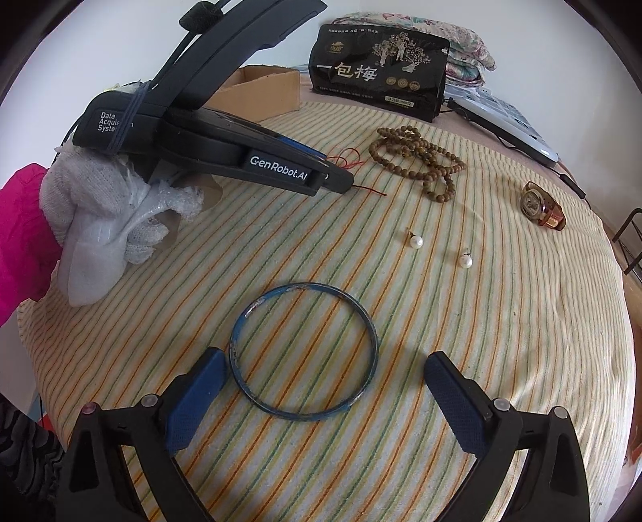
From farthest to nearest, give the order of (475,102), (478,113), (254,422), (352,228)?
(475,102)
(478,113)
(352,228)
(254,422)

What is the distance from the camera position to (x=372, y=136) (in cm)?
24.0

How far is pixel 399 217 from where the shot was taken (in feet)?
0.537

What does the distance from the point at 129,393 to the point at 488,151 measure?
44.3cm

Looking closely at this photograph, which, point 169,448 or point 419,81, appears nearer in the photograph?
point 169,448

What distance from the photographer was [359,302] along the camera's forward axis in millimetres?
127

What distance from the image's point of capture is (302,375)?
4.18 inches

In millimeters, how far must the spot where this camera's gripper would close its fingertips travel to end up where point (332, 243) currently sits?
61

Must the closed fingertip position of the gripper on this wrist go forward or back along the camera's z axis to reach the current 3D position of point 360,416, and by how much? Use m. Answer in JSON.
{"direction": "back", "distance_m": 0.033}

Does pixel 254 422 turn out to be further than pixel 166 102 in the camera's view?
Yes

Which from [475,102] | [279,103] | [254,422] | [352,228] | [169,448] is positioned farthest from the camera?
[475,102]

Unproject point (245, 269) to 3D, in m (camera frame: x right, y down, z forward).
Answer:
(-0.044, -0.005, 0.138)

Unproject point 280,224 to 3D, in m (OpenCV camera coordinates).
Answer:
(-0.027, -0.035, 0.157)

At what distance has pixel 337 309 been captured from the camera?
12.5 centimetres

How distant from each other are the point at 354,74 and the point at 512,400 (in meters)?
0.465

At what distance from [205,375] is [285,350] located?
0.040 meters

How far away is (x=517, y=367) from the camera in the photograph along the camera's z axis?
10.3 centimetres

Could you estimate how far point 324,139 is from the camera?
22.9cm

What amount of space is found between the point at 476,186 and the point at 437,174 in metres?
0.049

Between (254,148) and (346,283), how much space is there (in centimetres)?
8.3

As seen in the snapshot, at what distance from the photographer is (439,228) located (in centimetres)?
15.9

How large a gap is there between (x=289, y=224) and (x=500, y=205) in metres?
0.194

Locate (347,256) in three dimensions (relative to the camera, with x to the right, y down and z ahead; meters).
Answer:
(0.015, -0.013, 0.143)

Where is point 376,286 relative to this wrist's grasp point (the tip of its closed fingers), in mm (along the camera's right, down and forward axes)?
(28, -32, 4)

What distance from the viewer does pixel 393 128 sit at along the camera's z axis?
0.238 metres

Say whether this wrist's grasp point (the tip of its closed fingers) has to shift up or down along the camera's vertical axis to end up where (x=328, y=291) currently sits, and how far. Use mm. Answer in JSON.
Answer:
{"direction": "up", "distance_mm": 30}

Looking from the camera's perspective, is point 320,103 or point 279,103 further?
point 320,103
